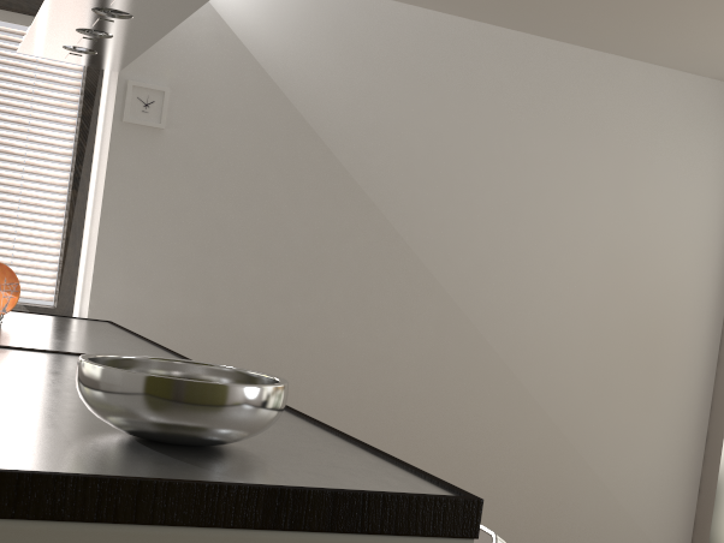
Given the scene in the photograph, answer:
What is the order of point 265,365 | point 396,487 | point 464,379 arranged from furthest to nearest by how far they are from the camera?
1. point 464,379
2. point 265,365
3. point 396,487

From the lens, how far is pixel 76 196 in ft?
15.8

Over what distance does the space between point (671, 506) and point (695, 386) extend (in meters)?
0.67

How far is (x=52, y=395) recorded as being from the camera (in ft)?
6.04

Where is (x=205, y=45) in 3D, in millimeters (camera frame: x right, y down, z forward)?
(-695, -1001, 4741)

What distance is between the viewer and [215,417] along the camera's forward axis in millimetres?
1437

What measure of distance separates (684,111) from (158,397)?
487cm

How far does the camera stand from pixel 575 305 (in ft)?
18.2

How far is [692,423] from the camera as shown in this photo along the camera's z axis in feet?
19.2

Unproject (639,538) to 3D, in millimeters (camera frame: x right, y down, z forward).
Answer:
(1496, 1446, 5752)

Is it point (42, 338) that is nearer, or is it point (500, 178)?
point (42, 338)

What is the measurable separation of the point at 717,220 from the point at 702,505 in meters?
1.56

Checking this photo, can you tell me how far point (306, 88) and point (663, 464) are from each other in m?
2.81

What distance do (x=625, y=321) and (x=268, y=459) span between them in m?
4.43

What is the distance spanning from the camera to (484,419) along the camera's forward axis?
5.35 metres

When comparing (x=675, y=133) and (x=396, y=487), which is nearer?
(x=396, y=487)

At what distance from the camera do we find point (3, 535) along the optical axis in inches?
45.9

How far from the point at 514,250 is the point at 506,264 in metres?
0.08

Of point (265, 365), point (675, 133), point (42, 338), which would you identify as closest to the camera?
point (42, 338)

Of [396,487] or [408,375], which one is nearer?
[396,487]

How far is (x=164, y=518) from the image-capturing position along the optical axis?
1231 millimetres

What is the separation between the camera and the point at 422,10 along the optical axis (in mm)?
5141

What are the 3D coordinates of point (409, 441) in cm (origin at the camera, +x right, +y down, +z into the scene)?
(23, 83, 520)
